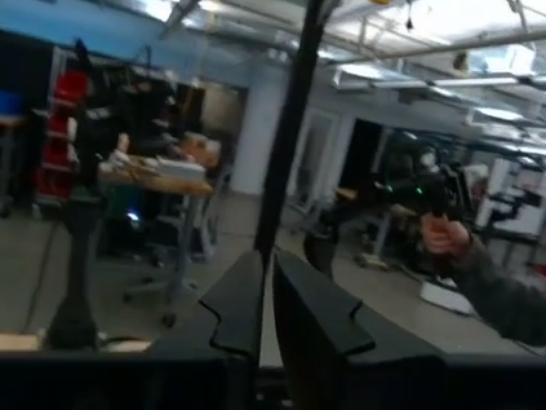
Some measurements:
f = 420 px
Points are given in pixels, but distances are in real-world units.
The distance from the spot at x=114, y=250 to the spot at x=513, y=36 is 12 feet.
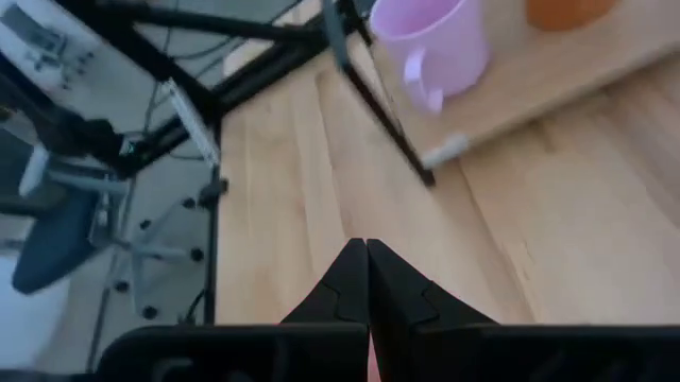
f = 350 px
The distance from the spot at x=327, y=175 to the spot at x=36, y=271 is 5 feet.
